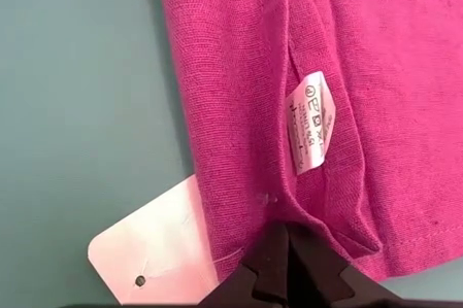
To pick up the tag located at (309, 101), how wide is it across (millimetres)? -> Best guess: 18 millimetres.
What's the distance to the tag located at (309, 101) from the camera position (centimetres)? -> 12.3 centimetres from the camera.
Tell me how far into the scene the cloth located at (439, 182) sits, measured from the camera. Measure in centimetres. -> Looks like 14.0 centimetres.
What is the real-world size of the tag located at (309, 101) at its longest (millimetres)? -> That's around 35 millimetres.
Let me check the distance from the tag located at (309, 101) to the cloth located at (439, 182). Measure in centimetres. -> Somewhere around 6.7 centimetres.
